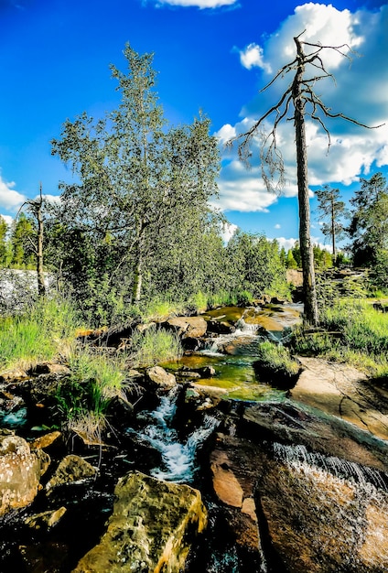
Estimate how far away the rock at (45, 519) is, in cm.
249.4
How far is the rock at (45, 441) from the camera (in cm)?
359.6
